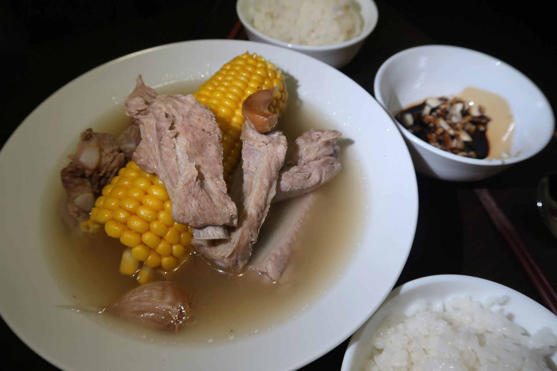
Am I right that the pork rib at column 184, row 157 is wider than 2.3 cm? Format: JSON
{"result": true}
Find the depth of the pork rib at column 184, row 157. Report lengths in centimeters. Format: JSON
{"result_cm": 19.7}
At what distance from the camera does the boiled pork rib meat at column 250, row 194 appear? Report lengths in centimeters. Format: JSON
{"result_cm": 21.3}
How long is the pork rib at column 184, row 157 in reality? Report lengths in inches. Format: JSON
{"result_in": 3.5}
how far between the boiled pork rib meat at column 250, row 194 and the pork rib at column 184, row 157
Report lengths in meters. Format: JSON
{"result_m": 0.042}
